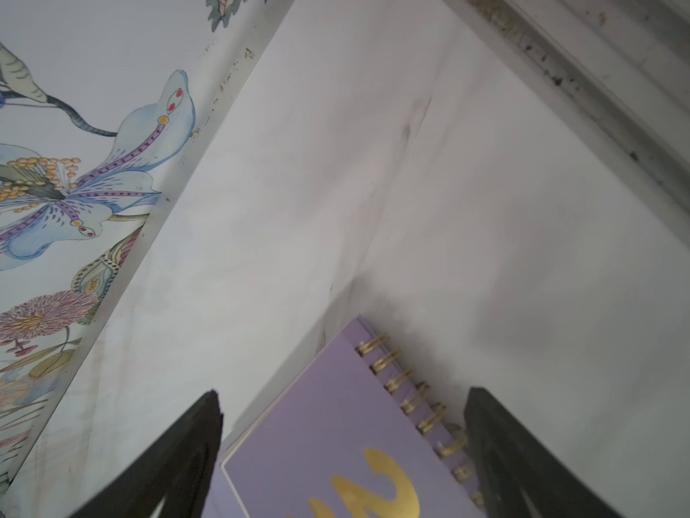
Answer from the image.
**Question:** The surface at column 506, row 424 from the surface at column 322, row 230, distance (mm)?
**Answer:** Looks like 101 mm.

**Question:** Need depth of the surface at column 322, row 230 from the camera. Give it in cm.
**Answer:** Looks like 14 cm.

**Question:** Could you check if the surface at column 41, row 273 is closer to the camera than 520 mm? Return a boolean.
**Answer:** True

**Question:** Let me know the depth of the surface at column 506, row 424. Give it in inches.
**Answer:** Close to 3 in.

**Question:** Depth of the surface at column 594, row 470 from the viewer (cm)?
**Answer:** Close to 10 cm.

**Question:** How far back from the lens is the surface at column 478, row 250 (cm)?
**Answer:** The depth is 11 cm.

